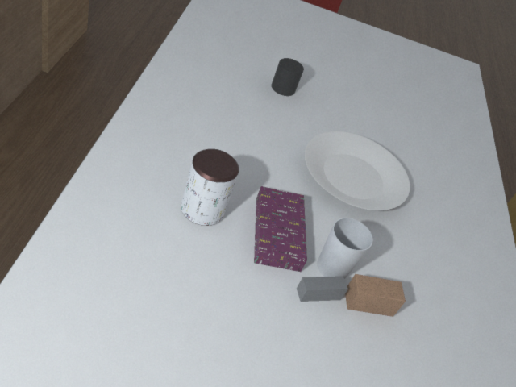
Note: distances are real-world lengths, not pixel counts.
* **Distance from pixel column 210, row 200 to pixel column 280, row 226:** 0.127 m
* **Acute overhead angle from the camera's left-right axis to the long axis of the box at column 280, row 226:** 89 deg
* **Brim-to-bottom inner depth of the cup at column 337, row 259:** 0.086 m
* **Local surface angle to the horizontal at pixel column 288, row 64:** 0 deg
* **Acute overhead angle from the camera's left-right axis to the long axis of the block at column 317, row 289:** 12 deg
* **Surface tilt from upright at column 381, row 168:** 68 deg
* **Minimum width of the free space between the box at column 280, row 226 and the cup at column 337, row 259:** 0.027 m
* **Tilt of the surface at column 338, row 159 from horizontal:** 0 deg
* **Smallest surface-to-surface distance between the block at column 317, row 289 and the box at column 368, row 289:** 0.008 m
